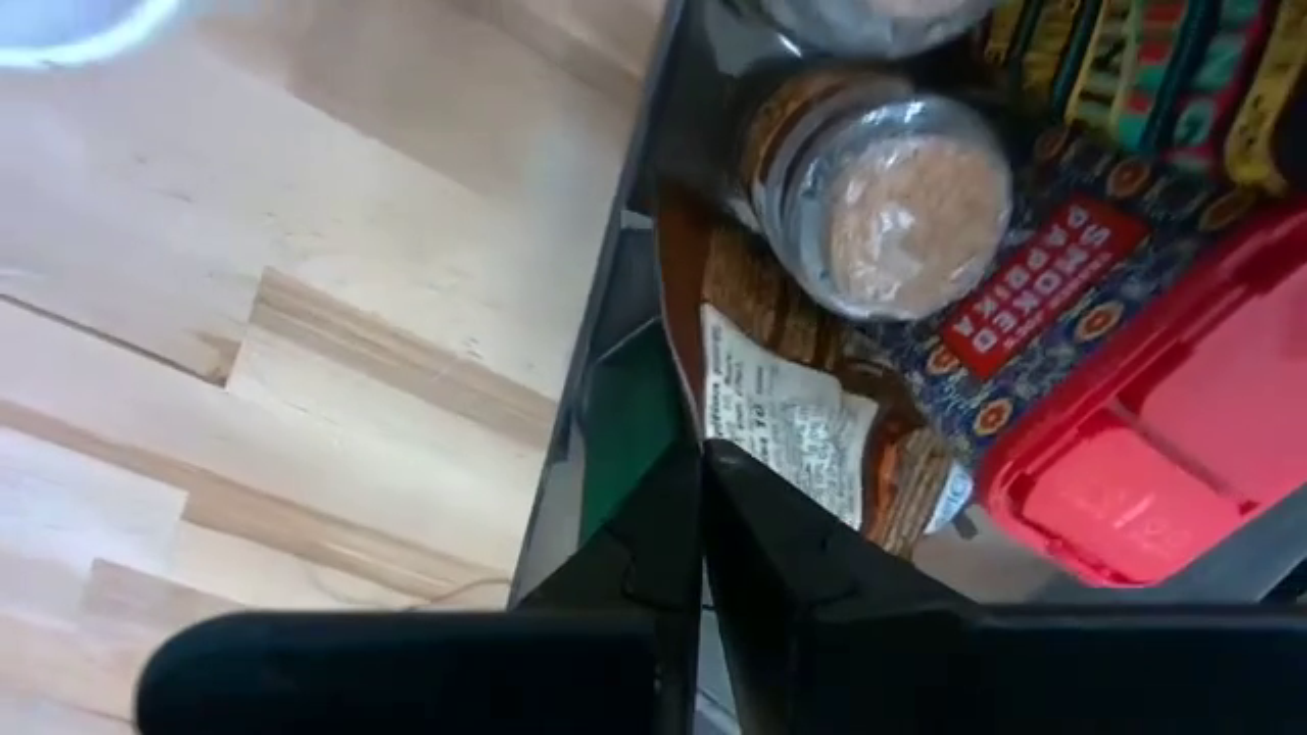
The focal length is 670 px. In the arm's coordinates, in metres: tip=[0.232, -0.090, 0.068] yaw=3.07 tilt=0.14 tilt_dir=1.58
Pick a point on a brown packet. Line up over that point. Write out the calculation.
Brown packet: pixel (801, 433)
Going straight down, the gripper lands at: (685, 290)
Offset right in the picture ≈ 0.018 m
Offset up in the picture ≈ -0.002 m
Picture right, in the arm's axes = (cos(yaw), sin(yaw)) = (cos(3.07), sin(3.07)) = (-0.997, 0.072)
Picture up, in the arm's axes = (-sin(yaw), cos(yaw)) = (-0.072, -0.997)
Move = offset right × picture right + offset up × picture up = 0.018 × (-0.997, 0.072) + (-0.002) × (-0.072, -0.997) = (-0.018, 0.003) m
New position = tip + move = (0.232, -0.090) + (-0.018, 0.003) = (0.214, -0.087) m
Distance to move = √((-0.018)² + 0.003²) = 0.018 m
Lined up already (within 0.02 m)? 0.018 < 0.02, so yes
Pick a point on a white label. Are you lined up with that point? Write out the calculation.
White label: pixel (719, 417)
Going straight down, the gripper lands at: (685, 290)
Offset right in the picture ≈ 0.003 m
Offset up in the picture ≈ 0.004 m
Picture right, in the arm's axes = (cos(yaw), sin(yaw)) = (cos(3.07), sin(3.07)) = (-0.997, 0.072)
Picture up, in the arm's axes = (-sin(yaw), cos(yaw)) = (-0.072, -0.997)
Move = offset right × picture right + offset up × picture up = 0.003 × (-0.997, 0.072) + 0.004 × (-0.072, -0.997) = (-0.003, -0.004) m
New position = tip + move = (0.232, -0.090) + (-0.003, -0.004) = (0.229, -0.094) m
Distance to move = √((-0.003)² + (-0.004)²) = 0.005 m
Lined up (within 0.02 m)? 0.005 < 0.02, so yes
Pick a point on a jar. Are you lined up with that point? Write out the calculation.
Jar: pixel (879, 194)
Going straight down, the gripper lands at: (685, 290)
Offset right in the picture ≈ 0.025 m
Offset up in the picture ≈ 0.043 m
Picture right, in the arm's axes = (cos(yaw), sin(yaw)) = (cos(3.07), sin(3.07)) = (-0.997, 0.072)
Picture up, in the arm's axes = (-sin(yaw), cos(yaw)) = (-0.072, -0.997)
Move = offset right × picture right + offset up × picture up = 0.025 × (-0.997, 0.072) + 0.043 × (-0.072, -0.997) = (-0.028, -0.041) m
New position = tip + move = (0.232, -0.090) + (-0.028, -0.041) = (0.204, -0.131) m
Distance to move = √((-0.028)² + (-0.041)²) = 0.050 m
Lined up (within 0.02 m)? 0.050 ≥ 0.02, so no
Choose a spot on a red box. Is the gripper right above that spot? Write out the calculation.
Red box: pixel (1144, 442)
Going straight down, the gripper lands at: (685, 290)
Offset right in the picture ≈ 0.061 m
Offset up in the picture ≈ 0.013 m, ignoring height (the point only appears below the landing spot because of the viewpoint)
Picture right, in the arm's axes = (cos(yaw), sin(yaw)) = (cos(3.07), sin(3.07)) = (-0.997, 0.072)
Picture up, in the arm's axes = (-sin(yaw), cos(yaw)) = (-0.072, -0.997)
Move = offset right × picture right + offset up × picture up = 0.061 × (-0.997, 0.072) + 0.013 × (-0.072, -0.997) = (-0.062, -0.009) m
New position = tip + move = (0.232, -0.090) + (-0.062, -0.009) = (0.170, -0.099) m
Distance to move = √((-0.062)² + (-0.009)²) = 0.063 m
Lined up (within 0.02 m)? 0.063 ≥ 0.02, so no
